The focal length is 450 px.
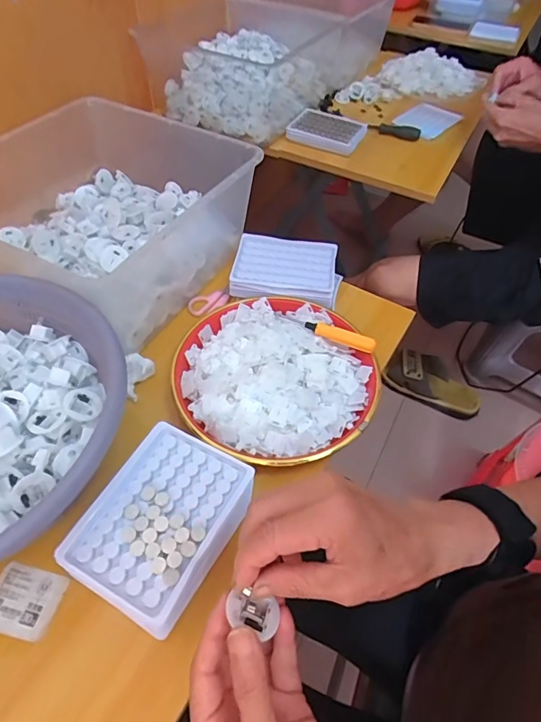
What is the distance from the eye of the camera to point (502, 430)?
3.362ft

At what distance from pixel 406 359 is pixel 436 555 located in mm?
857

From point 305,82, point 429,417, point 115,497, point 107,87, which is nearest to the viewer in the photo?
point 115,497

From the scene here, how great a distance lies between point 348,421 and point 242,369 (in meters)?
0.121

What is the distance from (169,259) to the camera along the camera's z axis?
1.746 ft

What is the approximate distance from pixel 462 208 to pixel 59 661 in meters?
1.345

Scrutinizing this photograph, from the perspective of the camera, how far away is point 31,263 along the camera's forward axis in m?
0.432

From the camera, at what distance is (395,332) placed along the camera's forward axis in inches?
23.14

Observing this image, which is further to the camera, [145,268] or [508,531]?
[145,268]

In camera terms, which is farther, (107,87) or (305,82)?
(305,82)

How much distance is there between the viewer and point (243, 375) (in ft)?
1.521

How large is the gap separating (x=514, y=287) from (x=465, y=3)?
2.585 ft

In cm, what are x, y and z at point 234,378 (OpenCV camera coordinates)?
(-3.8, 1.8, 46.6)

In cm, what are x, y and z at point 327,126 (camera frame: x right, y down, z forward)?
(10.6, -43.4, 83.6)

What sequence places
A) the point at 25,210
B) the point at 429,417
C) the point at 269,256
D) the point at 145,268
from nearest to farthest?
the point at 145,268, the point at 269,256, the point at 25,210, the point at 429,417

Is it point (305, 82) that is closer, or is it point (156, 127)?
point (156, 127)

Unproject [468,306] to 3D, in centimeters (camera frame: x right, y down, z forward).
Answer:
(37.6, -10.2, 85.5)

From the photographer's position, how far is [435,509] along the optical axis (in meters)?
0.297

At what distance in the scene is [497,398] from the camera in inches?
40.62

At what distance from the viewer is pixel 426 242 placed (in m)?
1.420

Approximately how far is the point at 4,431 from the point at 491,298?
0.804 m

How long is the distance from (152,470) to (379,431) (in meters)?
0.755

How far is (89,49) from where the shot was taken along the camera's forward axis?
2.334ft
